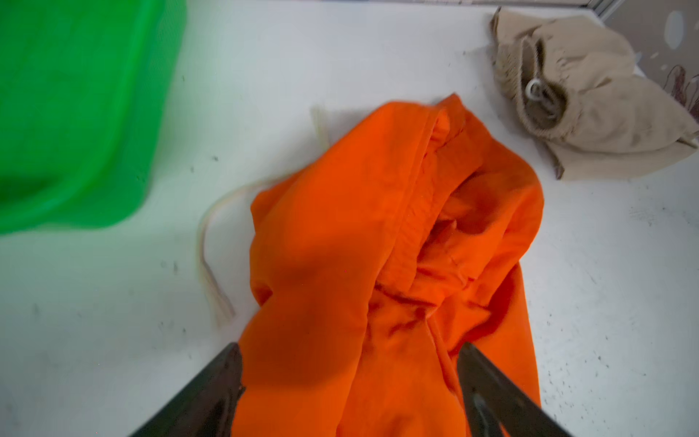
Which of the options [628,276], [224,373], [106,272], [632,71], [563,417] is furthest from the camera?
[632,71]

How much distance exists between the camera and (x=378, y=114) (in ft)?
0.65

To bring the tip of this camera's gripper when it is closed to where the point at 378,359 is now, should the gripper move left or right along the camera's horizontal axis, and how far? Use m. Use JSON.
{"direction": "right", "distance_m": 0.024}

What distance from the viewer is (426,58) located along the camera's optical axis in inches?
15.23

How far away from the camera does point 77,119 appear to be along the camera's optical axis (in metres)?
0.25

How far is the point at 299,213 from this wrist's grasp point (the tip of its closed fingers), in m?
0.10

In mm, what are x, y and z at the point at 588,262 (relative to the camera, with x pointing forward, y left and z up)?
(300, -295, -56)

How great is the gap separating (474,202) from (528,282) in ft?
0.35

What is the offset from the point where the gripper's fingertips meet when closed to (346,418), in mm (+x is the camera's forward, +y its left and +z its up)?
(92, 0, -95)

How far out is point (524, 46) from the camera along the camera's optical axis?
14.31 inches

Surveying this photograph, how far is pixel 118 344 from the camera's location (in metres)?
0.20

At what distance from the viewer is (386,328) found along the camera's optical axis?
194 millimetres

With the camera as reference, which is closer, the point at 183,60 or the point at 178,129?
the point at 178,129

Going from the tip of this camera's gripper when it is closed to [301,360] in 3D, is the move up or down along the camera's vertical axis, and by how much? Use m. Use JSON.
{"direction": "down", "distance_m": 0.037}

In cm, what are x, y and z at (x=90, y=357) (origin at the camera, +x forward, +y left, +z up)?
(18.9, 19.9, -10.4)

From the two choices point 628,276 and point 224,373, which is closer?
point 224,373

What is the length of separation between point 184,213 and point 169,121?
0.11 metres

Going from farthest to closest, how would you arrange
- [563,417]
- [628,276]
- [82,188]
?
[628,276]
[563,417]
[82,188]

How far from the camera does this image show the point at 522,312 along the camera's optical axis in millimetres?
242

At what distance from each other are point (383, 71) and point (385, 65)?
0.01m

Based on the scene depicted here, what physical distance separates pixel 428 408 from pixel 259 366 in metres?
0.12

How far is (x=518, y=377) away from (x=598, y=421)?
102mm

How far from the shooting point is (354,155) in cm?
19.0

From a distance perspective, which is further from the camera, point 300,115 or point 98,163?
point 300,115

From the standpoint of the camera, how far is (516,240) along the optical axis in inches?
10.09

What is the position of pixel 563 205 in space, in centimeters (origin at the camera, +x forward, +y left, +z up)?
(32.7, -28.8, 0.9)

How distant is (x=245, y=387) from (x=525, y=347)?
0.24 meters
